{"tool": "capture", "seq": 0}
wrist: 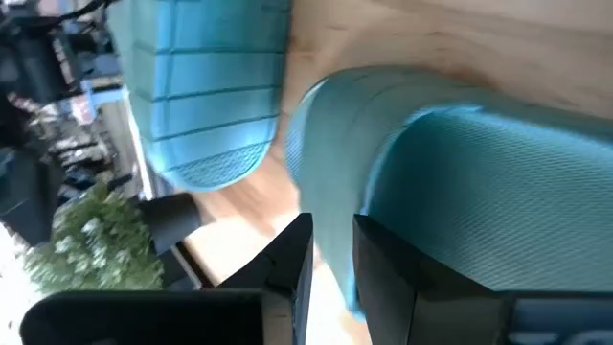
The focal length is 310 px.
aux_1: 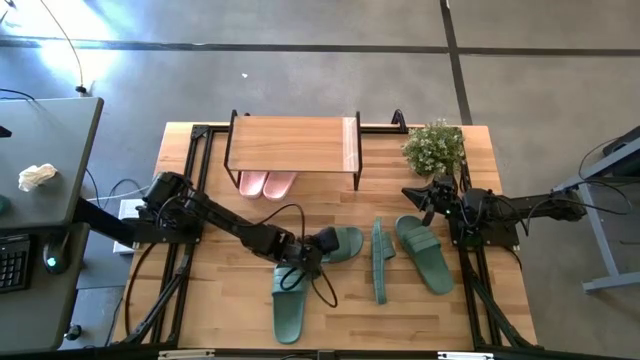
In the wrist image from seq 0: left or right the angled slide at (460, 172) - Right
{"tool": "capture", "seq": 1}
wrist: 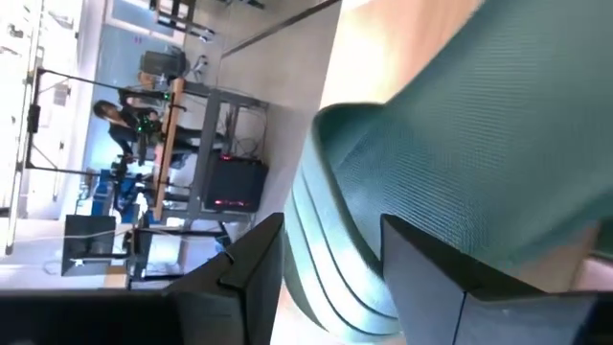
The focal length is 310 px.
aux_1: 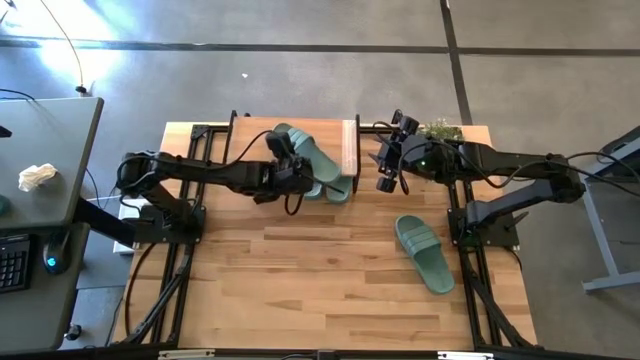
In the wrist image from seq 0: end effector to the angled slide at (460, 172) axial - 2.7 centimetres
